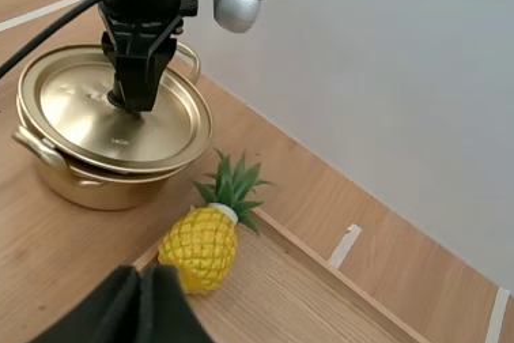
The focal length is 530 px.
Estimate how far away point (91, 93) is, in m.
0.464
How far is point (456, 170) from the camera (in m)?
0.528
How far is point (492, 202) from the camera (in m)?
0.521
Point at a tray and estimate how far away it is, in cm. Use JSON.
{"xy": [290, 320], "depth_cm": 44.3}
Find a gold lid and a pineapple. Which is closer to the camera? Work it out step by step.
Gold lid: at (67, 83), depth ≈ 46.7 cm
Pineapple: at (199, 245), depth ≈ 39.8 cm
Comparison: 39.8 < 46.7
Closer to the camera: pineapple
